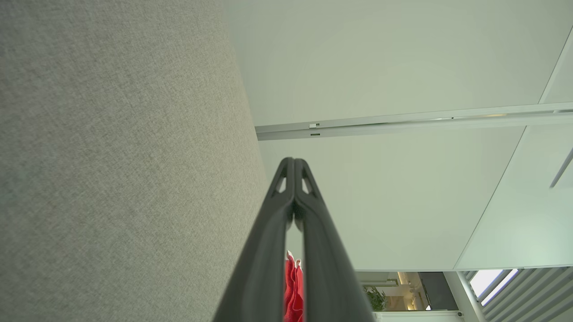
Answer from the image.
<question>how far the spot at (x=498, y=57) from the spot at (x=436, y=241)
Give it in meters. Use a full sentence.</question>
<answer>The spot at (x=498, y=57) and the spot at (x=436, y=241) sit about 0.841 m from each other.</answer>
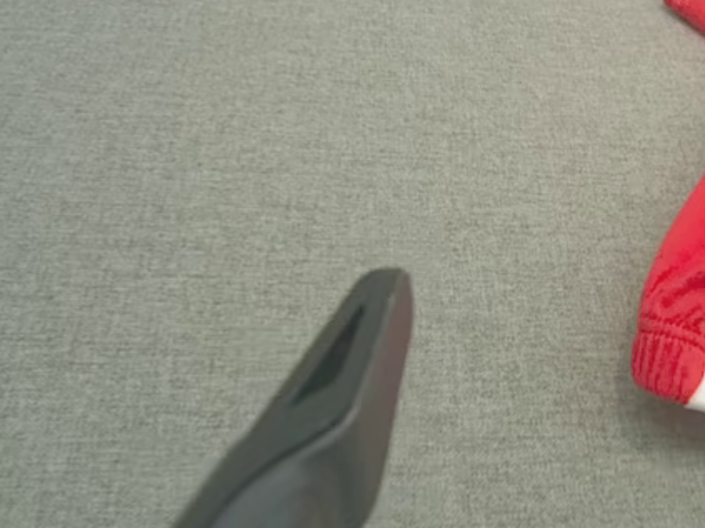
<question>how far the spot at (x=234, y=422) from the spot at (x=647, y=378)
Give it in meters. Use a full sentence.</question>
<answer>The spot at (x=234, y=422) and the spot at (x=647, y=378) sit about 0.094 m from each other.</answer>
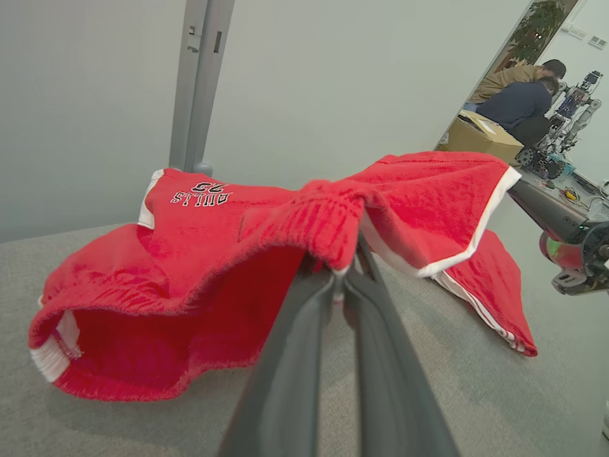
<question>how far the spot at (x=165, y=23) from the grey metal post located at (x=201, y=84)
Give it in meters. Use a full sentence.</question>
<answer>The spot at (x=165, y=23) and the grey metal post located at (x=201, y=84) sit about 0.108 m from each other.</answer>
